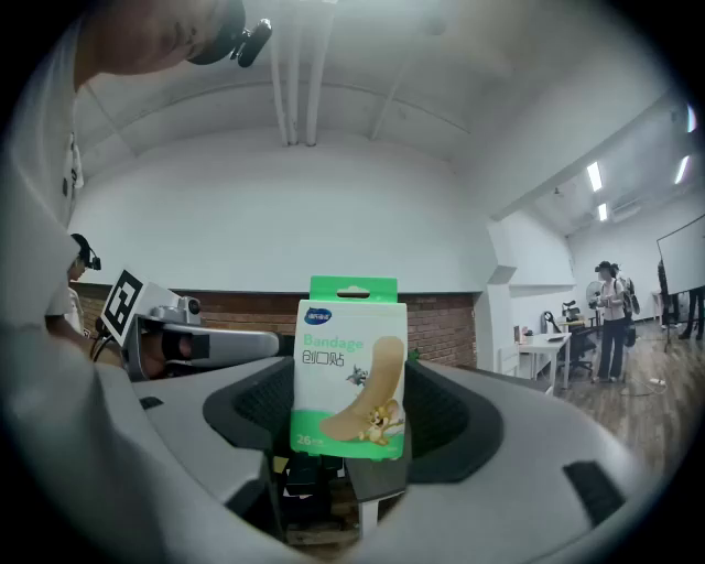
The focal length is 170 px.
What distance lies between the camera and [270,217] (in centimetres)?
107.3

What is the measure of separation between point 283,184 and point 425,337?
171.0 centimetres

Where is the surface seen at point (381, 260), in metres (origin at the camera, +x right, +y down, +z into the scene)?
(0.195, -0.135, 1.205)

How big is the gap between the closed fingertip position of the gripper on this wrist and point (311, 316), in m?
0.038

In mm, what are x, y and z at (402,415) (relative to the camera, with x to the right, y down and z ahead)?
(27, 79, 78)

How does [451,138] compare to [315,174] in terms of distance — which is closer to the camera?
[315,174]

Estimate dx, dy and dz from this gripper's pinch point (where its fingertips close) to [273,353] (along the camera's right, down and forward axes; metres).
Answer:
(-0.065, 0.013, 0.026)

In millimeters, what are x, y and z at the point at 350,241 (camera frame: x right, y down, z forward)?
(-31, -267, 1178)

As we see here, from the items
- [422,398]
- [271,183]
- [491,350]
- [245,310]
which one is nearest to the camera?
[422,398]

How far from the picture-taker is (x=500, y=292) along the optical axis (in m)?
1.396

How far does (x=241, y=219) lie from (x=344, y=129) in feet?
4.764

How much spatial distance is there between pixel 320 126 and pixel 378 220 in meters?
1.295

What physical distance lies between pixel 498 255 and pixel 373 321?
1.793 m

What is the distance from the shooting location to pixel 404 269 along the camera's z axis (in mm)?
1236

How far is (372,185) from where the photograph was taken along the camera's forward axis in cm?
135.9

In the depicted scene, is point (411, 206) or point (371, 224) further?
point (411, 206)

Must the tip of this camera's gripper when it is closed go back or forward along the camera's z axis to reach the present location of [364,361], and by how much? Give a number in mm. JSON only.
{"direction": "back", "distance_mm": 19}

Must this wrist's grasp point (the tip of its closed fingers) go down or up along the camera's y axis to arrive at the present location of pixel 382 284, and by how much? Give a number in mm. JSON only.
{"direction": "up", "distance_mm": 49}

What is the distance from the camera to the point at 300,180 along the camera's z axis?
119.8cm

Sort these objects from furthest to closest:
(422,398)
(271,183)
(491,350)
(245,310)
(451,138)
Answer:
1. (451,138)
2. (491,350)
3. (271,183)
4. (245,310)
5. (422,398)

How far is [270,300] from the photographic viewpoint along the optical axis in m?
1.088

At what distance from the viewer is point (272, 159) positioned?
1.183m

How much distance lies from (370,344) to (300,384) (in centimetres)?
4.7

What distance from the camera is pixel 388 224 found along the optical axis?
4.251 ft

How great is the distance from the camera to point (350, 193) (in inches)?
50.38

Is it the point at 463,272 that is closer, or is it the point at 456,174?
the point at 463,272

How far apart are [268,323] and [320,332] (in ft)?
3.776
